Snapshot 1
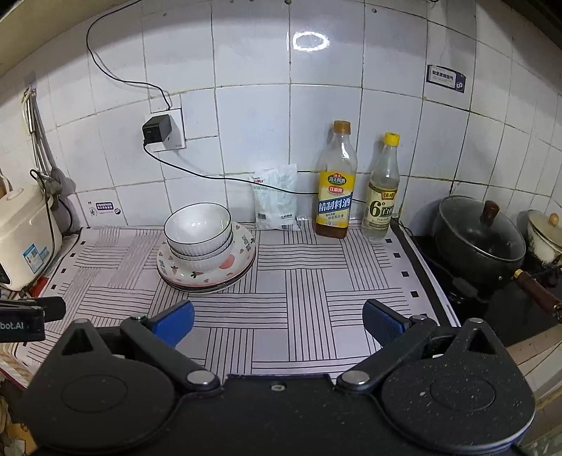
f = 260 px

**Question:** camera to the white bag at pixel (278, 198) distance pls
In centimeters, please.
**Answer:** 55.7 cm.

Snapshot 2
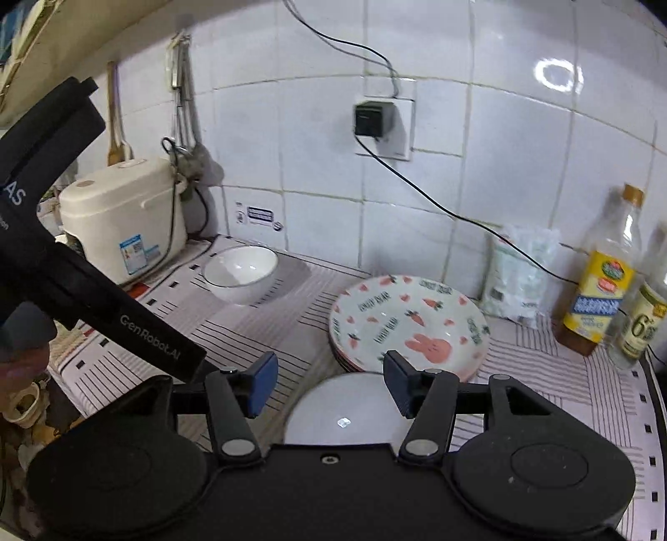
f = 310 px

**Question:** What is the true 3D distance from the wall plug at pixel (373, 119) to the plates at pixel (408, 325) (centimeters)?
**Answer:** 26.2 cm.

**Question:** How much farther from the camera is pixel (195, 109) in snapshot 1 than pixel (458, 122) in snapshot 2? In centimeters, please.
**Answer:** 12.2 cm.

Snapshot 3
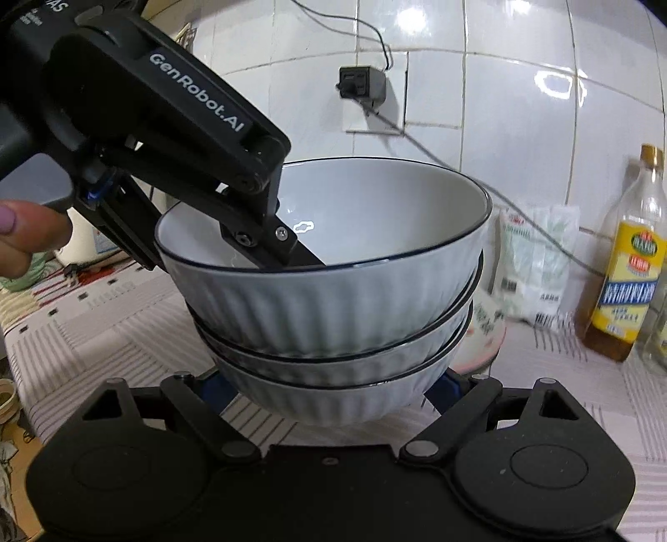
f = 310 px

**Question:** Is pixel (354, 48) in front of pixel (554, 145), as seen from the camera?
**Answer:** Nope.

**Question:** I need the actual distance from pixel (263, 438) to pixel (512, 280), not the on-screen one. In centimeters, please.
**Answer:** 30.5 cm.

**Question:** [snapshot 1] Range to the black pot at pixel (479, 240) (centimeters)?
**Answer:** 51.4 cm.

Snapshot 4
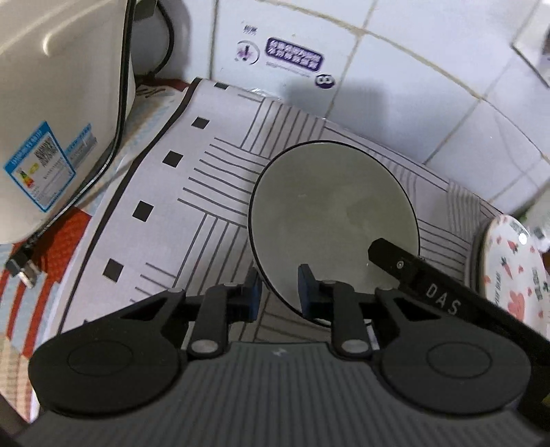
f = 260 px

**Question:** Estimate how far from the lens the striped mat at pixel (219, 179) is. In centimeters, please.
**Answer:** 22.3 cm.

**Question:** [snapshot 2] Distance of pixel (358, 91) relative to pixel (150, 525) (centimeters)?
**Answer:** 48.1 cm.

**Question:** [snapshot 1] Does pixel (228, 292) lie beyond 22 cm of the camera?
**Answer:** Yep.

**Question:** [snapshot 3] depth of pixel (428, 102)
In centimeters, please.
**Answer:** 32.8 cm.

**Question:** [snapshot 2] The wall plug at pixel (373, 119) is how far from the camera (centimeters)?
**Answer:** 33.1 cm.

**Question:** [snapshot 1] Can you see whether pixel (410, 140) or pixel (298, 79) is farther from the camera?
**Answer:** Pixel (410, 140).

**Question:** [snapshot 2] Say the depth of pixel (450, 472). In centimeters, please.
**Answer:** 4.9 cm.

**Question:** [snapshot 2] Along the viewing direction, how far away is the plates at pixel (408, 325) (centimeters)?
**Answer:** 39.0 cm.

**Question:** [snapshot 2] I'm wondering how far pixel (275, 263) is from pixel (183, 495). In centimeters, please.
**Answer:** 41.8 cm.

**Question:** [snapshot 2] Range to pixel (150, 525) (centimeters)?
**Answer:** 3.2 cm.

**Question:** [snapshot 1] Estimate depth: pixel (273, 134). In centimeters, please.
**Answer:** 51.7 cm.

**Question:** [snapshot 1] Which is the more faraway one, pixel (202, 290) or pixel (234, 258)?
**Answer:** Pixel (234, 258).

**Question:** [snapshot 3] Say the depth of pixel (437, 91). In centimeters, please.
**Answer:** 31.7 cm.

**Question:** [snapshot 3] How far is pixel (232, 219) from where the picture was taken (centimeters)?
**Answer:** 9.8 cm.

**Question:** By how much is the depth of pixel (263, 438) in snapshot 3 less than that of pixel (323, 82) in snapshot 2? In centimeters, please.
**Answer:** 20.2 cm.

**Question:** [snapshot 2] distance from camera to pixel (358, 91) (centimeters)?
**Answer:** 38.1 cm.

